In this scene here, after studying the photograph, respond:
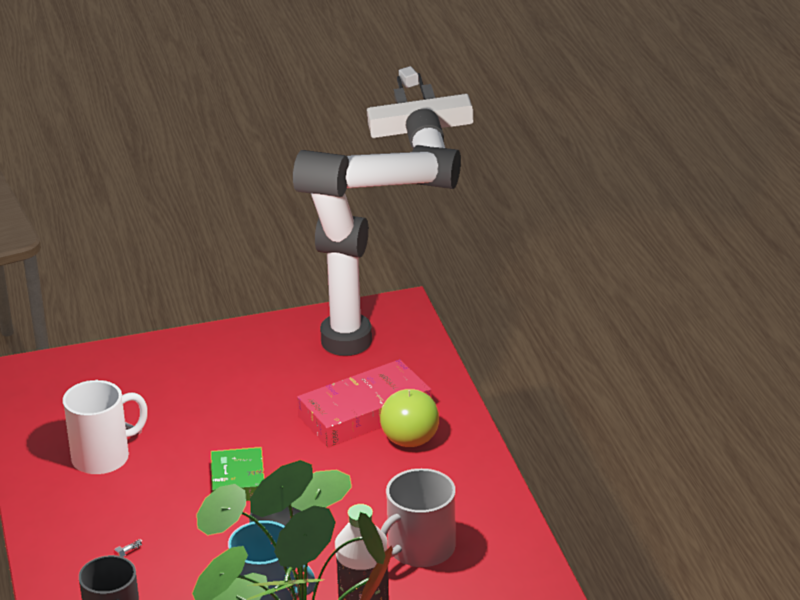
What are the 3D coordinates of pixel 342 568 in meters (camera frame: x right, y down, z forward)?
(-0.072, 0.337, 2.546)

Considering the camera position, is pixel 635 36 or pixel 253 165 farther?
pixel 635 36

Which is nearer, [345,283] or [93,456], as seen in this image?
[93,456]

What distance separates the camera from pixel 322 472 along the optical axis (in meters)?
2.322

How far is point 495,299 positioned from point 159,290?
2.648ft

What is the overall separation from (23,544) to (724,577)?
5.569 ft

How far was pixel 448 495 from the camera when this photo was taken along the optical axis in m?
2.699

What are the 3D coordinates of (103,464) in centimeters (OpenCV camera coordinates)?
(-41.7, 23.2, 285.3)

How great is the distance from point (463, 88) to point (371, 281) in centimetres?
102.1

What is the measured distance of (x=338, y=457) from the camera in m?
2.881

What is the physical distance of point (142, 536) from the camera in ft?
9.006

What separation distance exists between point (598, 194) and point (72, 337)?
4.627 feet

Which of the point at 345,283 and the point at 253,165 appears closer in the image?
the point at 345,283

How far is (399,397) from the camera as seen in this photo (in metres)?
2.870

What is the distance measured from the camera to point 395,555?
2670 mm

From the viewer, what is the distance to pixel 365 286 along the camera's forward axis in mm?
4867

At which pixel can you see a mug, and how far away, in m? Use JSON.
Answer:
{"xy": [99, 426], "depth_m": 2.816}

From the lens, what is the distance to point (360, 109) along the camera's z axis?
5.617 m
